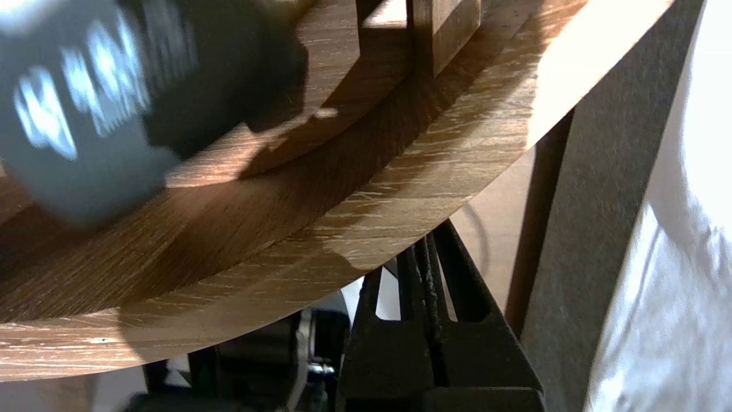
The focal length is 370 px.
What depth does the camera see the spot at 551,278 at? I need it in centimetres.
about 61.8 centimetres
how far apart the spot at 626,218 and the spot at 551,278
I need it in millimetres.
about 233 millimetres
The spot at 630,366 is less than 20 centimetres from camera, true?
no
